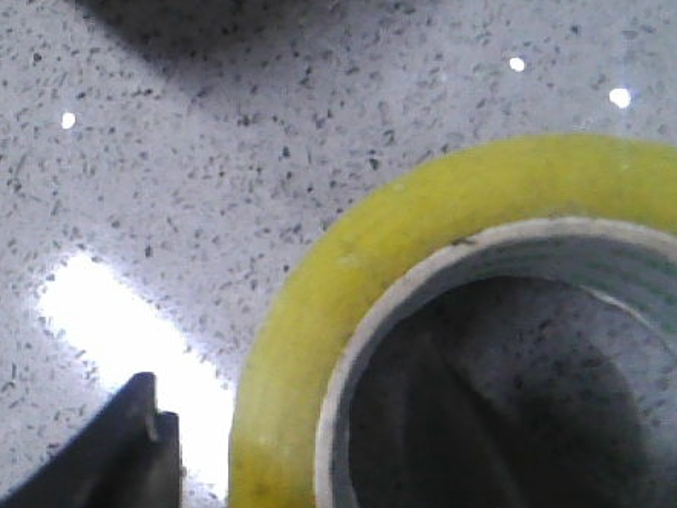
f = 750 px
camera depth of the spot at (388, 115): 18.1 cm
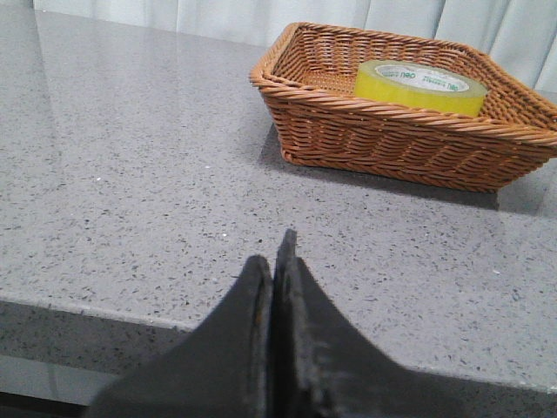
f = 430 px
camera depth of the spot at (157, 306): 19.3 cm
